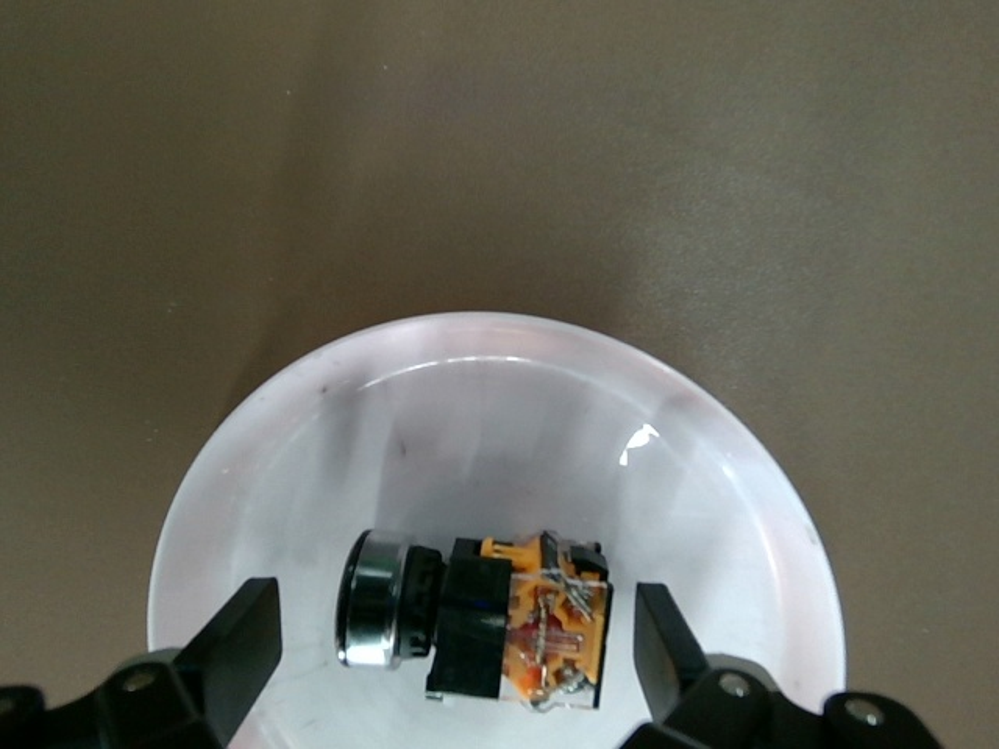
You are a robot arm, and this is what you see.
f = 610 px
- EE-frame vertical error the plate near (439, 428): 4.4 cm up
- the plate near (439, 428) sideways distance from gripper: 0.7 cm to the left
- the plate near (439, 428) depth from viewpoint: 16.9 cm
